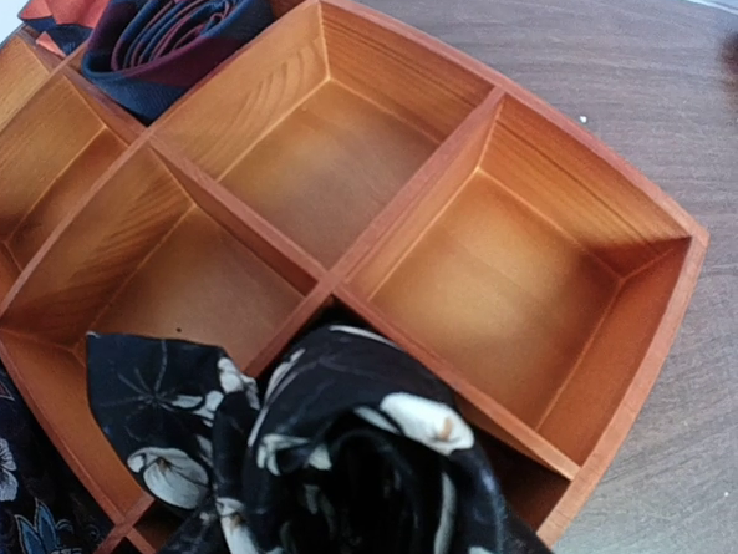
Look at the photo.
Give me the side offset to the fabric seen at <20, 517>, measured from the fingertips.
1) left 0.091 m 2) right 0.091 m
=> 1
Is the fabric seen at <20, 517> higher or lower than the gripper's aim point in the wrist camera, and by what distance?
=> Down 0.002 m
